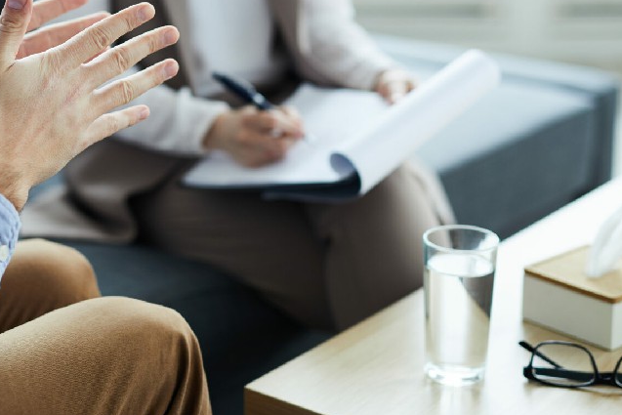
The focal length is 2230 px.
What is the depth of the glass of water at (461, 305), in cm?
203.8
